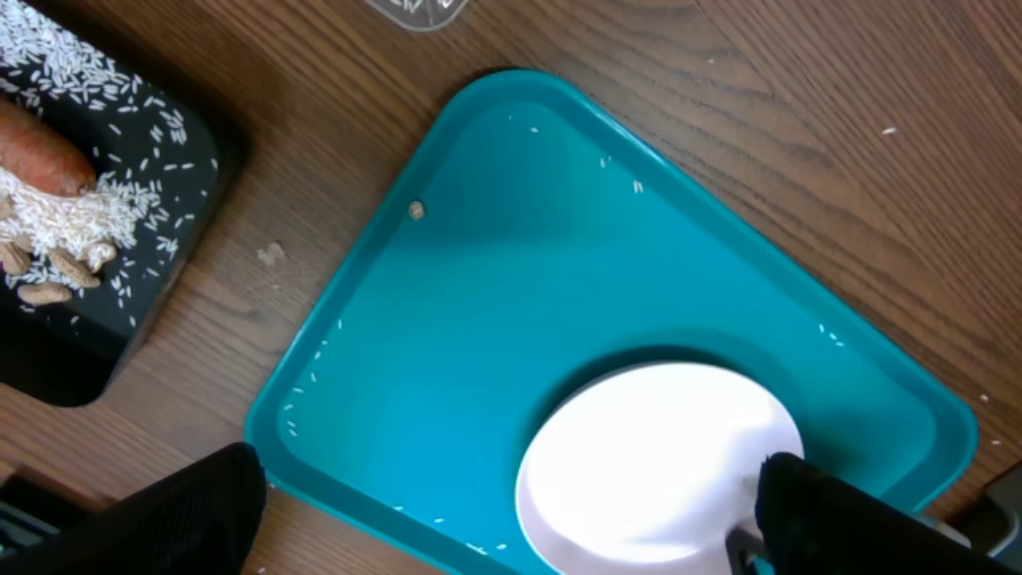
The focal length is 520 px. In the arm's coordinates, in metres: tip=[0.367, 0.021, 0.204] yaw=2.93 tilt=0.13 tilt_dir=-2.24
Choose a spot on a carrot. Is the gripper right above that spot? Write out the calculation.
Carrot: at (40, 152)
Spot straight below the gripper: (490, 225)
Gap right in the image ≈ -0.217 m
Gap up in the image ≈ 0.040 m
Image right, in the arm's axes = (cos(yaw), sin(yaw)) = (cos(2.93), sin(2.93)) = (-0.978, 0.210)
Image up, in the arm's axes = (-sin(yaw), cos(yaw)) = (-0.210, -0.978)
Move = gap right * image right + gap up * image up = -0.217 * (-0.978, 0.210) + 0.040 * (-0.210, -0.978) = (0.204, -0.085) m
New position = tip + move = (0.367, 0.021) + (0.204, -0.085) = (0.571, -0.064) m
Distance to move = sqrt(0.204^2 + (-0.085)^2) = 0.221 m
Lined up (within 0.02 m)? 0.221 >= 0.02, so no
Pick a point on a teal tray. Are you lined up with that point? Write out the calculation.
Teal tray: at (479, 288)
Spot straight below the gripper: (490, 225)
Gap right in the image ≈ -0.006 m
Gap up in the image ≈ -0.037 m
Image right, in the arm's axes = (cos(yaw), sin(yaw)) = (cos(2.93), sin(2.93)) = (-0.978, 0.210)
Image up, in the arm's axes = (-sin(yaw), cos(yaw)) = (-0.210, -0.978)
Move = gap right * image right + gap up * image up = -0.006 * (-0.978, 0.210) + (-0.037) * (-0.210, -0.978) = (0.014, 0.035) m
New position = tip + move = (0.367, 0.021) + (0.014, 0.035) = (0.381, 0.056) m
Distance to move = sqrt(0.014^2 + 0.035^2) = 0.038 m
Lined up (within 0.02 m)? 0.038 >= 0.02, so no
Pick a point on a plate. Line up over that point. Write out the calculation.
Plate: at (655, 463)
Spot straight below the gripper: (490, 225)
Gap right in the image ≈ 0.111 m
Gap up in the image ≈ -0.164 m
Image right, in the arm's axes = (cos(yaw), sin(yaw)) = (cos(2.93), sin(2.93)) = (-0.978, 0.210)
Image up, in the arm's axes = (-sin(yaw), cos(yaw)) = (-0.210, -0.978)
Move = gap right * image right + gap up * image up = 0.111 * (-0.978, 0.210) + (-0.164) * (-0.210, -0.978) = (-0.074, 0.184) m
New position = tip + move = (0.367, 0.021) + (-0.074, 0.184) = (0.293, 0.205) m
Distance to move = sqrt((-0.074)^2 + 0.184^2) = 0.198 m
Lined up before the move (within 0.02 m)? 0.198 >= 0.02, so no
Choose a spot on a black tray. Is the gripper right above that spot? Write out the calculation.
Black tray: at (178, 238)
Spot straight below the gripper: (490, 225)
Gap right in the image ≈ -0.172 m
Gap up in the image ≈ -0.006 m
Image right, in the arm's axes = (cos(yaw), sin(yaw)) = (cos(2.93), sin(2.93)) = (-0.978, 0.210)
Image up, in the arm's axes = (-sin(yaw), cos(yaw)) = (-0.210, -0.978)
Move = gap right * image right + gap up * image up = -0.172 * (-0.978, 0.210) + (-0.006) * (-0.210, -0.978) = (0.169, -0.030) m
New position = tip + move = (0.367, 0.021) + (0.169, -0.030) = (0.536, -0.009) m
Distance to move = sqrt(0.169^2 + (-0.030)^2) = 0.172 m
Lined up (within 0.02 m)? 0.172 >= 0.02, so no
